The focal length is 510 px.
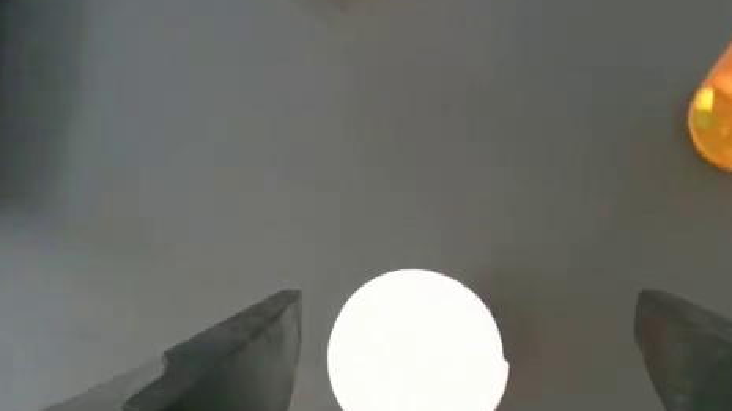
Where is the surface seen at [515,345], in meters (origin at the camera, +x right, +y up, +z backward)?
(0.056, -0.052, -0.184)

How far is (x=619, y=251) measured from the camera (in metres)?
0.179

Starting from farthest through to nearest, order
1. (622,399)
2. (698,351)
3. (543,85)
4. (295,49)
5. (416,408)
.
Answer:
(295,49)
(543,85)
(622,399)
(416,408)
(698,351)

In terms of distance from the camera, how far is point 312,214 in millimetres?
217

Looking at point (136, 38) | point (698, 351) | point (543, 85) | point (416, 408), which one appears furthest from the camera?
point (136, 38)

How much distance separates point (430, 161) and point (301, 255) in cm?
6.6

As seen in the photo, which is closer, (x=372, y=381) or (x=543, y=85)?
(x=372, y=381)

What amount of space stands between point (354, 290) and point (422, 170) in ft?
0.182

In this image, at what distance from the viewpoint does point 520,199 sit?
19.3cm

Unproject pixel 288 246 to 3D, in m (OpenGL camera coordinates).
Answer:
(-0.032, -0.017, -0.218)

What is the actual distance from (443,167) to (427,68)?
4.3 centimetres

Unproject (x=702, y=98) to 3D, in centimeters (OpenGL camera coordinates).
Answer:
(11.5, 3.7, -16.4)

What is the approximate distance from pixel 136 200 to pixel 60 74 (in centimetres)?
8.1

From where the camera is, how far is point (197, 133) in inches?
9.47

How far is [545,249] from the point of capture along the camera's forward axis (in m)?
0.187

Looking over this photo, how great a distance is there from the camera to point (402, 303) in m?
0.133

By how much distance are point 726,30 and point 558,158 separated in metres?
0.079

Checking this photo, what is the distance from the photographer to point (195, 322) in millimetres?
224

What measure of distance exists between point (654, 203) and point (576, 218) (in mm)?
28

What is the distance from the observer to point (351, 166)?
0.216 metres

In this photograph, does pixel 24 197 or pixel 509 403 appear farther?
pixel 24 197

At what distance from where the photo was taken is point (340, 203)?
21.5cm
